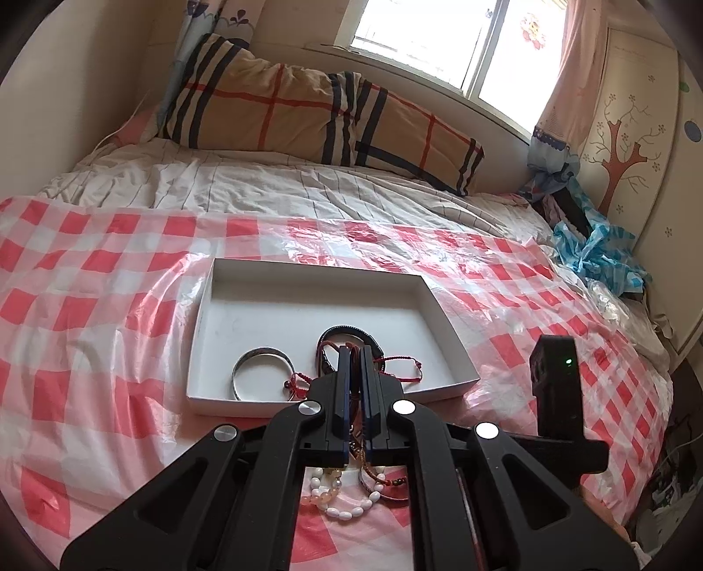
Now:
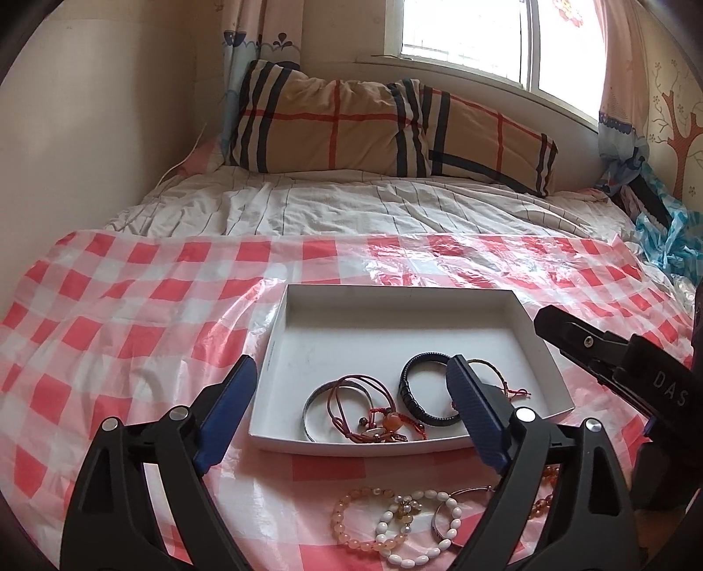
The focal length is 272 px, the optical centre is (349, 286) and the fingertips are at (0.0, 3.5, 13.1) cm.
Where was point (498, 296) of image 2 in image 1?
[408, 280]
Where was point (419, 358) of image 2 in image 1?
[334, 330]
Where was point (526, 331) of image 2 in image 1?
[433, 313]
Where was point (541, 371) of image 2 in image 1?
[447, 348]
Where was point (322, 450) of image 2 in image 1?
[252, 408]
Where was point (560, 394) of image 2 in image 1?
[466, 367]
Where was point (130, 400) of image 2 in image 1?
[69, 373]
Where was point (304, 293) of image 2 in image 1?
[229, 266]
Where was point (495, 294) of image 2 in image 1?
[405, 278]
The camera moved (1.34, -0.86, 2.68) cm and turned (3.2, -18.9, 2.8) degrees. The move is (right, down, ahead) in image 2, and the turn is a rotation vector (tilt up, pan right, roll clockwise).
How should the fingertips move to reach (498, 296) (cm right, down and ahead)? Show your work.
In image 1: (408, 280)
Lens distortion: too large to triangulate
Depth ≈ 31.6 cm
Right of the camera ≈ 19.4 cm
Down from the camera ≈ 1.3 cm
Offset = (right, down, depth) − fingertips = (19.4, 1.3, 31.6) − (0.0, 3.5, 13.1) = (19.4, -2.2, 18.5) cm
Between the fingers? no
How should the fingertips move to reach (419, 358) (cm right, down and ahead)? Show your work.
In image 1: (334, 330)
Lens distortion: too large to triangulate
Depth ≈ 25.9 cm
Right of the camera ≈ 7.0 cm
Down from the camera ≈ 7.2 cm
Offset = (right, down, depth) − fingertips = (7.0, 7.2, 25.9) − (0.0, 3.5, 13.1) = (7.0, 3.7, 12.8) cm
Between the fingers? no
